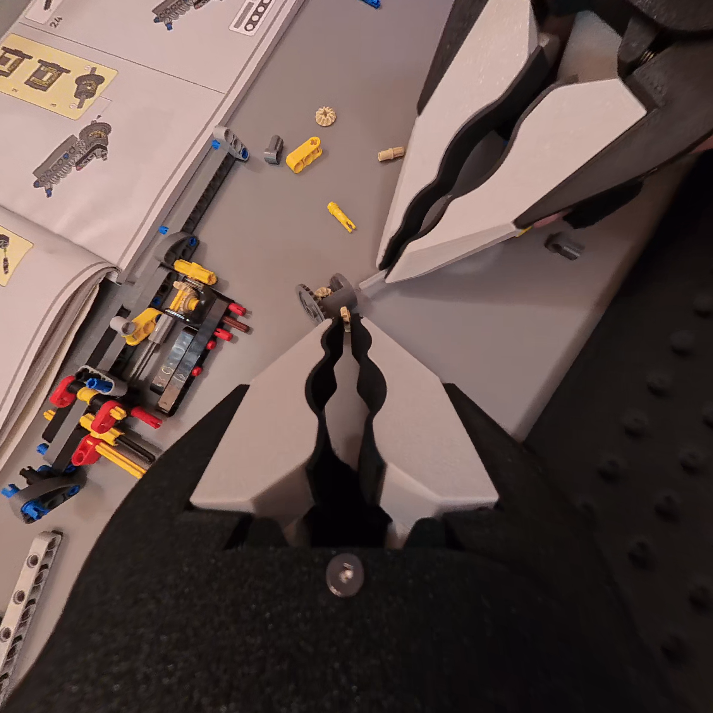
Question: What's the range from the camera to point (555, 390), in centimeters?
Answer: The camera is 15.8 cm from point (555, 390).

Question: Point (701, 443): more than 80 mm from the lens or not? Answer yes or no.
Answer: yes

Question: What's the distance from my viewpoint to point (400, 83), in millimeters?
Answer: Point (400, 83) sits about 201 mm away.

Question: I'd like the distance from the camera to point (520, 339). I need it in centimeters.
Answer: I'd say 16.5 cm.

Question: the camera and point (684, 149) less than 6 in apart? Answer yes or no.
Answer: yes

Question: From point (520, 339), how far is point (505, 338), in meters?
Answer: It comes to 0.007 m.

